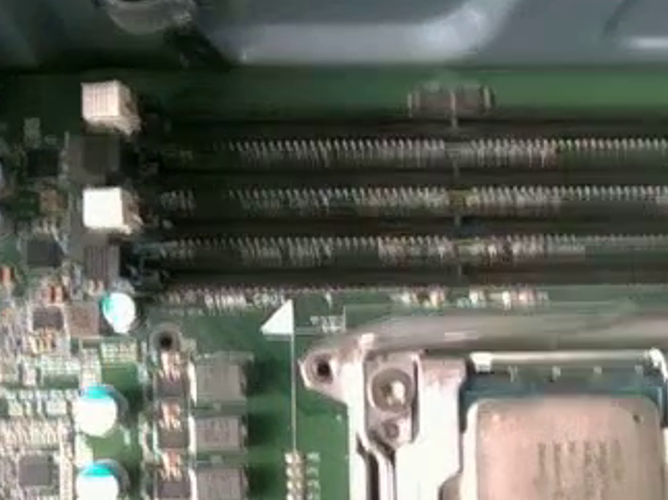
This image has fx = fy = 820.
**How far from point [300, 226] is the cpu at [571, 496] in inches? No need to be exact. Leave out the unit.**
3

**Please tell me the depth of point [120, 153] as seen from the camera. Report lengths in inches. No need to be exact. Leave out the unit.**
6

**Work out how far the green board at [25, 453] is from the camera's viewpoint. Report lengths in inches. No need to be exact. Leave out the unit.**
6

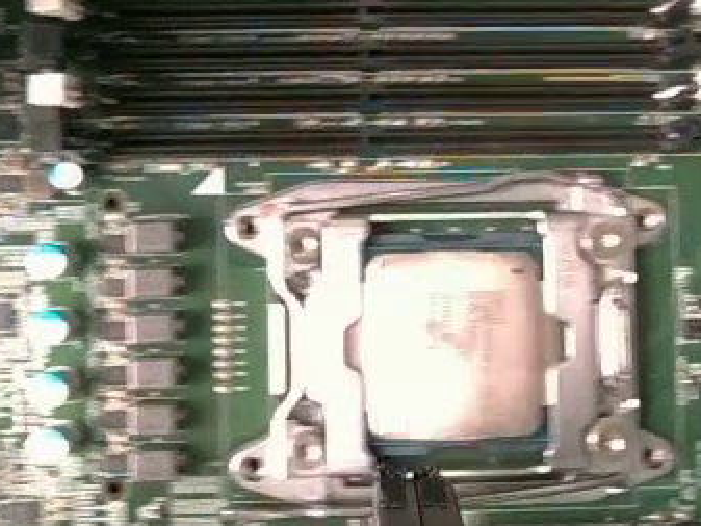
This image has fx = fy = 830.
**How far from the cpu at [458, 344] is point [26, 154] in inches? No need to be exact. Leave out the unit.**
4

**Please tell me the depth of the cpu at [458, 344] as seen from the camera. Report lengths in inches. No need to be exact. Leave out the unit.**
7

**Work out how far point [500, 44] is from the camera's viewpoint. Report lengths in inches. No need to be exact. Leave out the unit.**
8

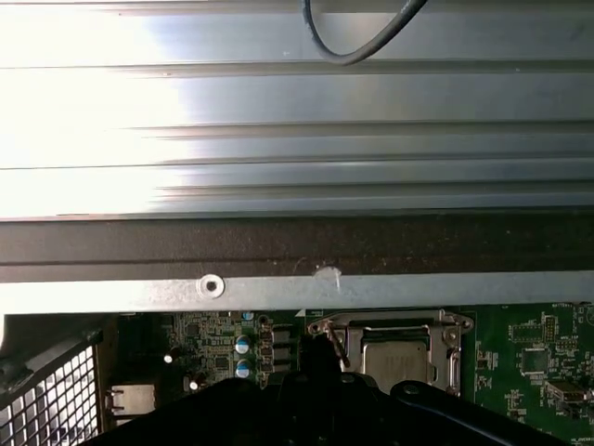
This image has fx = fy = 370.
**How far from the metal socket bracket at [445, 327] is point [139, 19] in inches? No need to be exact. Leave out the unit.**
11

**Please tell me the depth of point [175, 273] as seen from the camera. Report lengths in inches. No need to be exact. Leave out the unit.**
3

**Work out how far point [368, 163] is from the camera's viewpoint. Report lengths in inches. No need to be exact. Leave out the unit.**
10

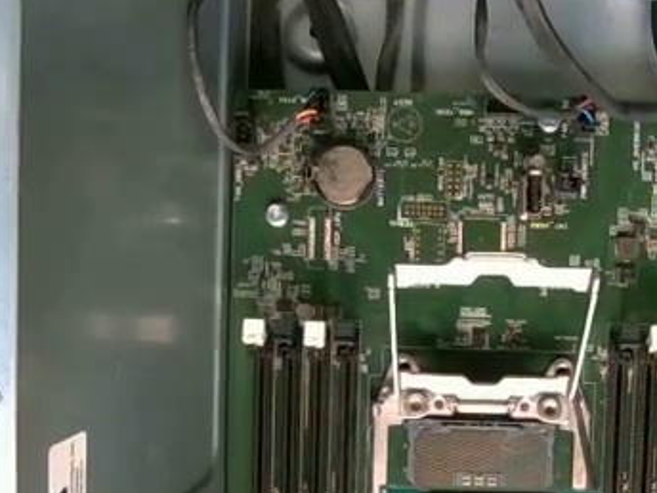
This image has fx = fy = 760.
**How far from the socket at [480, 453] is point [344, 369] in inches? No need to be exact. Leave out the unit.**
2

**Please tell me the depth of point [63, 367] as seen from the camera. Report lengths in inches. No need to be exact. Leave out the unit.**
7

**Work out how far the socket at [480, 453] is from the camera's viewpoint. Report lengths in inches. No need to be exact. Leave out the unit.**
10

